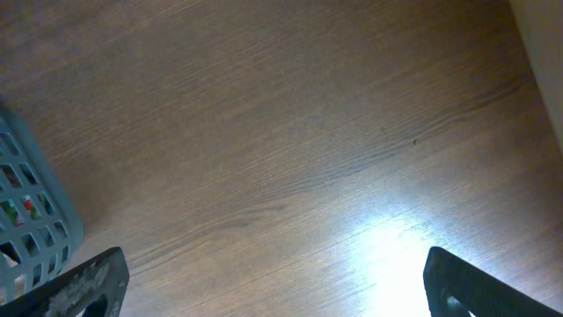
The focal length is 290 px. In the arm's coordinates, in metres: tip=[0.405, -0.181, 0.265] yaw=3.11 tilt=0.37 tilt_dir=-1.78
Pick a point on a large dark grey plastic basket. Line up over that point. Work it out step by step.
Large dark grey plastic basket: pixel (40, 241)
Going straight down, the gripper lands at: (265, 171)
Error right in the image ≈ -0.220 m
Error up in the image ≈ -0.059 m
Image right, in the arm's axes = (cos(yaw), sin(yaw)) = (cos(3.11), sin(3.11)) = (-1.000, 0.032)
Image up, in the arm's axes = (-sin(yaw), cos(yaw)) = (-0.032, -1.000)
Move = error right * image right + error up * image up = -0.220 * (-1.000, 0.032) + (-0.059) * (-0.032, -1.000) = (0.222, 0.052) m
New position = tip + move = (0.405, -0.181) + (0.222, 0.052) = (0.627, -0.129) m
Distance to move = sqrt(0.222^2 + 0.052^2) = 0.228 m
Lined up to begin with (within 0.02 m)? 0.228 >= 0.02, so no
